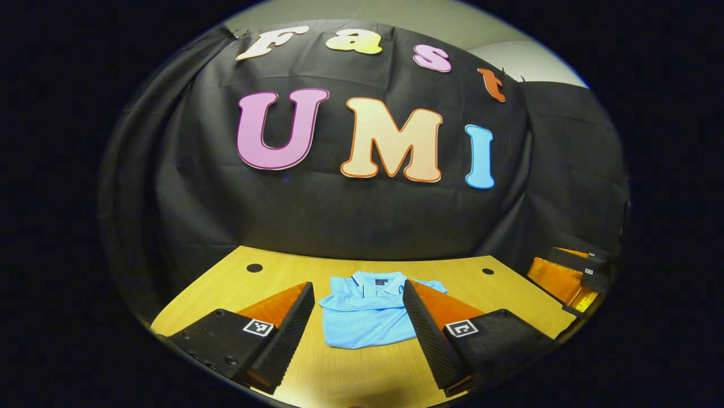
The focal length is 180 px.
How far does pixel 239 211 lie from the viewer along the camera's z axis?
1.674 feet

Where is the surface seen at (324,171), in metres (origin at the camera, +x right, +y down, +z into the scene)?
(-0.112, -0.109, 0.517)

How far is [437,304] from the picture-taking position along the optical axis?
0.095 meters

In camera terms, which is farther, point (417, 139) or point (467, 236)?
point (467, 236)

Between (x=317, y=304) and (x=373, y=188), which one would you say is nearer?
(x=317, y=304)

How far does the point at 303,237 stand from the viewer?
56.0 cm

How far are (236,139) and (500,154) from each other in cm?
100.5

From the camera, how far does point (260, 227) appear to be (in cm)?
53.6

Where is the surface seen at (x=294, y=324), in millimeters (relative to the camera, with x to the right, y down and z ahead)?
(-40, 81, 80)

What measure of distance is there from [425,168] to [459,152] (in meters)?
0.165

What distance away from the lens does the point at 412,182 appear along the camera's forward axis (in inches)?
21.78

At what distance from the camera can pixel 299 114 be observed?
0.469m

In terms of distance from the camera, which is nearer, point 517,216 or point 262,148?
point 262,148

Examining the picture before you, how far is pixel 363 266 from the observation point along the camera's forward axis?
1.811 ft

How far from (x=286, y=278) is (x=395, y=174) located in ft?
1.565

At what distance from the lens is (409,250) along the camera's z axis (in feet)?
1.983

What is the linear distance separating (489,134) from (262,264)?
0.998 m

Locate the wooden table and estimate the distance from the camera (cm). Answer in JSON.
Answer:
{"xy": [226, 289], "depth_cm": 32.0}
